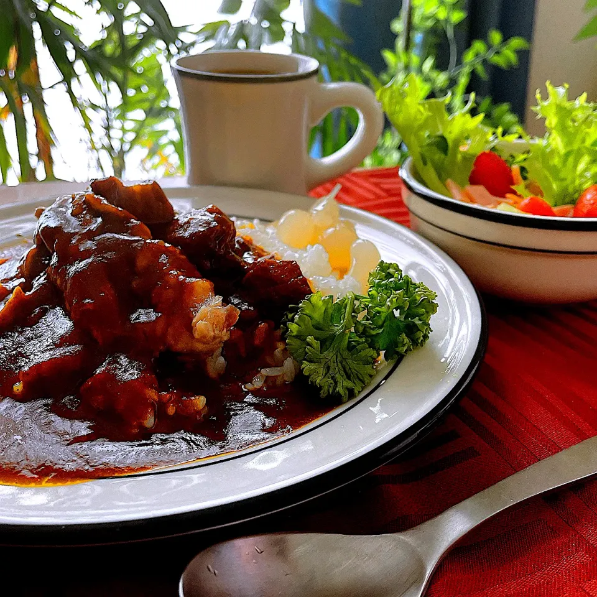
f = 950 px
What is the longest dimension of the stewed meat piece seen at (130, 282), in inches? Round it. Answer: 3
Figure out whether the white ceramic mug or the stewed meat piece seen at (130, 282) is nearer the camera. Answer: stewed meat piece
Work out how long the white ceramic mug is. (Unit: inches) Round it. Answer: 4
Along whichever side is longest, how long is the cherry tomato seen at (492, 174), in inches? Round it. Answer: 1
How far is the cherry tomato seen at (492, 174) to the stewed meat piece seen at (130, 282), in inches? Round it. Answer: 9
